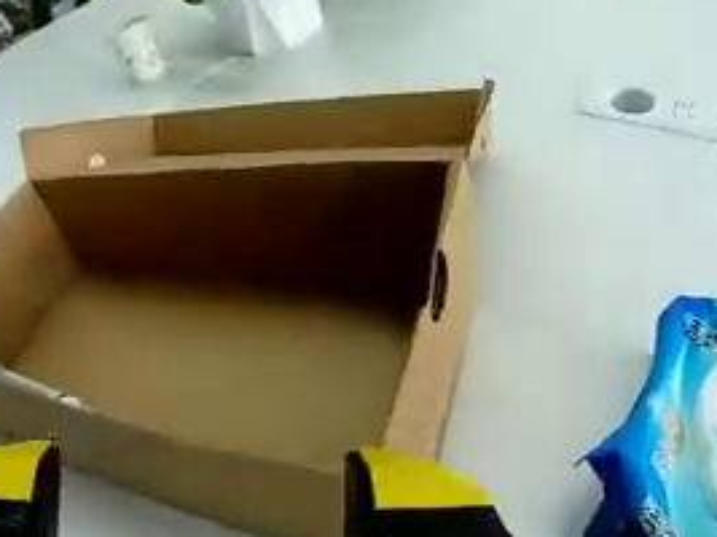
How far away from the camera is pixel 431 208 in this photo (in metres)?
0.27

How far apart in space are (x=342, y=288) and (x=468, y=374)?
0.09 meters

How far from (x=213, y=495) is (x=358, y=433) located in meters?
0.08

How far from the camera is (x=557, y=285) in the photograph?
0.30 m

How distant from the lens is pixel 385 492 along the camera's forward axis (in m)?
0.09

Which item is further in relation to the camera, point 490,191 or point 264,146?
point 264,146

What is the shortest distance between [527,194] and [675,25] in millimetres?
325

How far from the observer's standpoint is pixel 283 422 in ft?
0.89

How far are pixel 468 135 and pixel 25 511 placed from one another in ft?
1.21

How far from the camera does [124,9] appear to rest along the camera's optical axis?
121.3 centimetres

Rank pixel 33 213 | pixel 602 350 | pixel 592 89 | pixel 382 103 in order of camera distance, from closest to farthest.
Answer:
pixel 602 350 → pixel 33 213 → pixel 382 103 → pixel 592 89

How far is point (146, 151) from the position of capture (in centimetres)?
46.7

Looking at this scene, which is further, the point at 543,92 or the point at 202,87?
the point at 202,87

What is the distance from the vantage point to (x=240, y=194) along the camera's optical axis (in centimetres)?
30.1

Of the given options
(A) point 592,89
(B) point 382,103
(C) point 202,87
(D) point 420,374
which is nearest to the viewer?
(D) point 420,374

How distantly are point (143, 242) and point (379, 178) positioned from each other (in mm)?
175

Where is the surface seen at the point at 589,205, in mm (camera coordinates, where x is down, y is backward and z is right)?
(-34, -343, 150)

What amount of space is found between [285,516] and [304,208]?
159mm

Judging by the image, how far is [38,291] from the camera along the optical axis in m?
0.35

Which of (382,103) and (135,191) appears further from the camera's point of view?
(382,103)

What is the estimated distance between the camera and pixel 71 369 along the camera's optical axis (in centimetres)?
32.0

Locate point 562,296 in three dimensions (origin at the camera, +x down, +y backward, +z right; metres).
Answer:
(0.018, -0.297, 0.112)

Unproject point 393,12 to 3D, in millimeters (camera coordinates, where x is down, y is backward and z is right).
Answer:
(-324, -682, 58)
